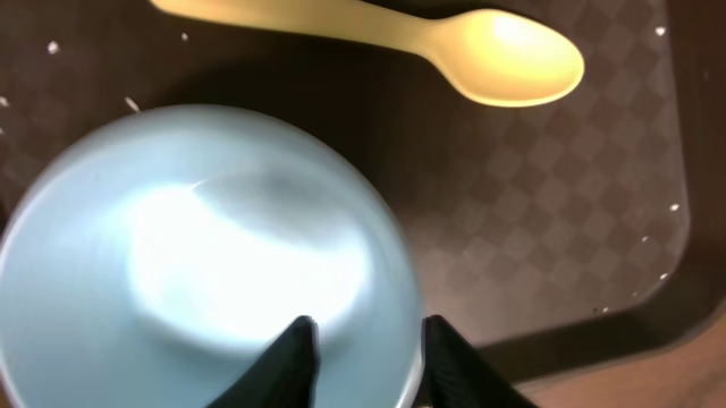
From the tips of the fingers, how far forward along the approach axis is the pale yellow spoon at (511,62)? about 7.5 cm
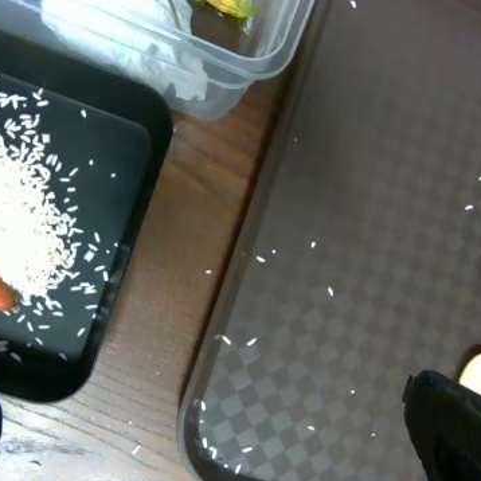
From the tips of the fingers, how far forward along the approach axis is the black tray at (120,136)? about 21.7 cm
